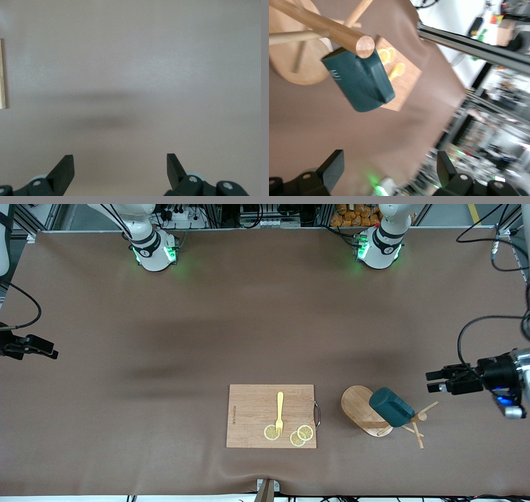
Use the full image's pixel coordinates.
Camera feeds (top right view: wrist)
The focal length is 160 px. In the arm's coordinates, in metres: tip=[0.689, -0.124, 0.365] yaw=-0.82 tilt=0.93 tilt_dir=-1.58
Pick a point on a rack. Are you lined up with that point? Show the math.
Rack: at (330, 30)
Spot straight below the gripper: (287, 59)
Offset right in the picture: about 0.025 m
Offset up in the picture: about 0.100 m
Picture right, in the arm's axes = (cos(yaw), sin(yaw)) = (cos(-0.82), sin(-0.82)) = (0.682, -0.731)
Picture up, in the arm's axes = (-sin(yaw), cos(yaw)) = (0.731, 0.682)
Move = offset right * picture right + offset up * picture up = 0.025 * (0.682, -0.731) + 0.100 * (0.731, 0.682) = (0.090, 0.050) m
Target = tip + move = (0.689, -0.124) + (0.090, 0.050) = (0.779, -0.074) m
Length of the move = sqrt(0.090^2 + 0.050^2) = 0.103 m
Lined up (within 0.02 m)? 0.103 >= 0.02, so no
